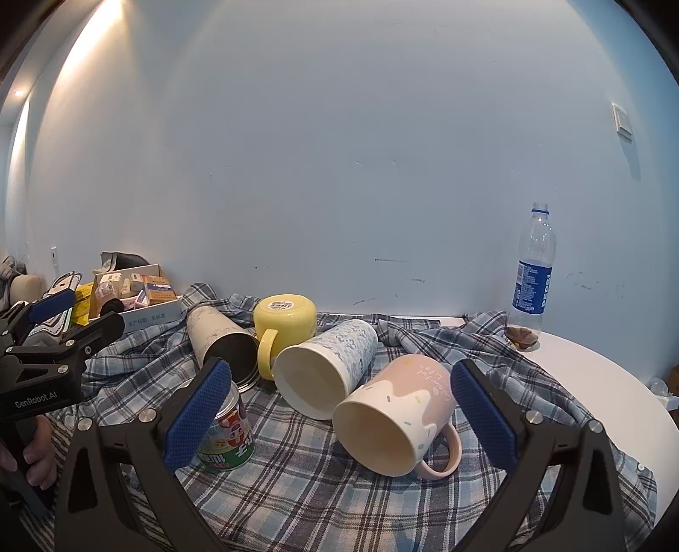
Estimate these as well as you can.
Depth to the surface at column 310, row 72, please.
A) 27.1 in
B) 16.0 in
B) 16.0 in

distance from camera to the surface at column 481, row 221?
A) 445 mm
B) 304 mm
A) 445 mm

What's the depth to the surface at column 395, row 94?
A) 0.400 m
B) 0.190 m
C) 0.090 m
A) 0.400 m

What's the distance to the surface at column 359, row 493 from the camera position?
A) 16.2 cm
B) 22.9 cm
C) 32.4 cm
A) 16.2 cm

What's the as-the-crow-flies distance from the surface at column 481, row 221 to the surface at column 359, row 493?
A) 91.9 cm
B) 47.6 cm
B) 47.6 cm

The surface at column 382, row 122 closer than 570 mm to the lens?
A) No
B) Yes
B) Yes

